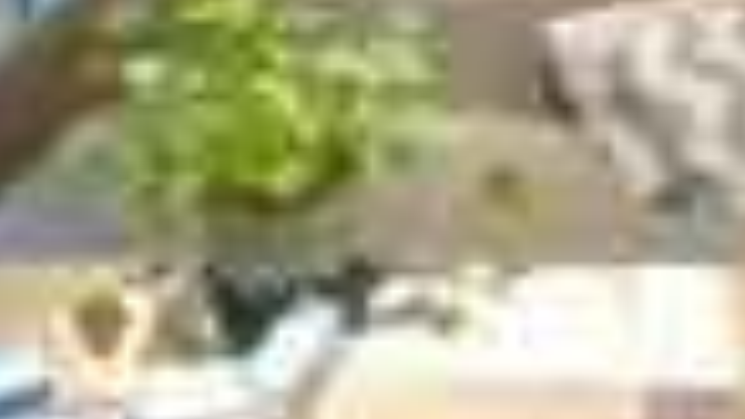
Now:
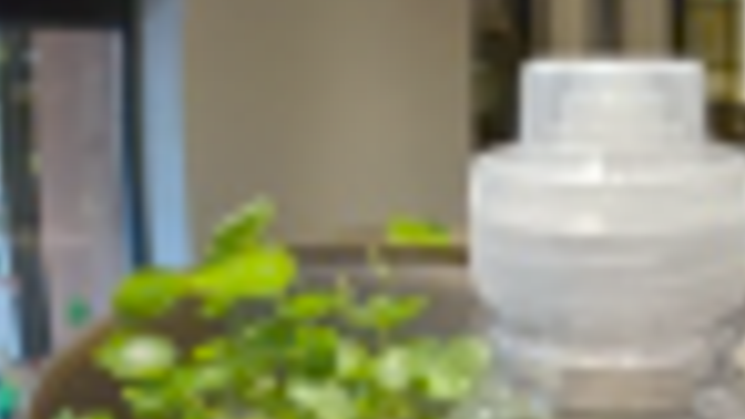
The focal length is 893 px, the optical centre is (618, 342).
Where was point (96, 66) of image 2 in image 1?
out of view
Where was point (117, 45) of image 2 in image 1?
out of view
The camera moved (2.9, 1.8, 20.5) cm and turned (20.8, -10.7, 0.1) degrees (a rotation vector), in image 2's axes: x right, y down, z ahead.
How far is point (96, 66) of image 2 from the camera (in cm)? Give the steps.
In image 1: out of view, so can't triangulate
Depth by eye ≈ 156.2 cm
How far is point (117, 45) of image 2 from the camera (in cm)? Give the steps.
In image 1: out of view, so can't triangulate
Depth by eye ≈ 162.3 cm
